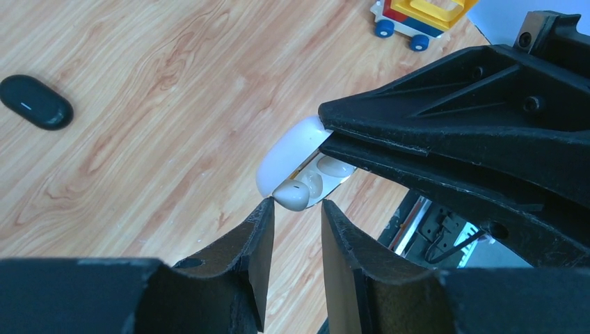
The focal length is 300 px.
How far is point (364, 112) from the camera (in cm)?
12.5
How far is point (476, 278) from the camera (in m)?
0.034
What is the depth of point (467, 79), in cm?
13.8
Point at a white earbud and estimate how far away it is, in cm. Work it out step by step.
Location: (291, 193)
Edge pixels: (277, 187), (308, 202)
Span in the image = √((308 - 277)² + (202 - 187)²) = 34 px
Actual span ≈ 1.7 cm
Distance from the camera = focal length × actual span / span in the image = 300 × 1.7 / 34 = 15.0 cm
